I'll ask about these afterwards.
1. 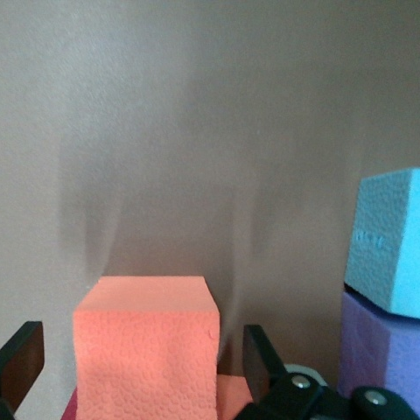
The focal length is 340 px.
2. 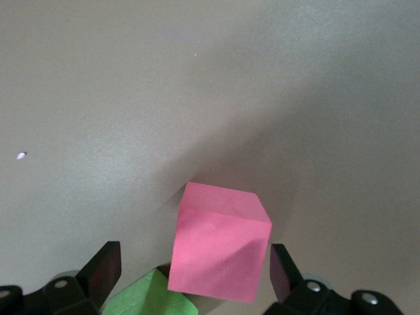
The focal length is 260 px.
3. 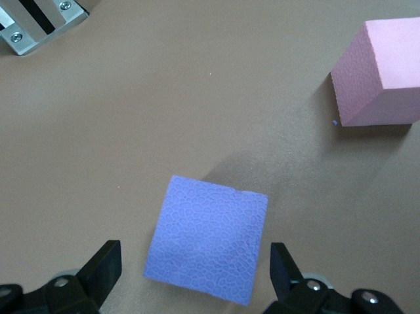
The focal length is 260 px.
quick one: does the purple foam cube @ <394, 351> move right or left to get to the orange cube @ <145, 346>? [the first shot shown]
Left
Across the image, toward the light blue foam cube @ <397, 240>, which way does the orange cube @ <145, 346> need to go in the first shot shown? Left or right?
Right
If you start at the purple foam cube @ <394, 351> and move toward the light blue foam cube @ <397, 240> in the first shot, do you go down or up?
Up
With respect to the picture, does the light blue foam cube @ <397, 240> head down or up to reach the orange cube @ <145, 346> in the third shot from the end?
Down
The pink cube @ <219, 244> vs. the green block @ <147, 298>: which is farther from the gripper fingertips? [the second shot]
The green block
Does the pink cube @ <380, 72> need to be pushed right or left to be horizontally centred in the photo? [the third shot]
Left
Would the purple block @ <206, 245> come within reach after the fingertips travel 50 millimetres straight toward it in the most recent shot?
Yes
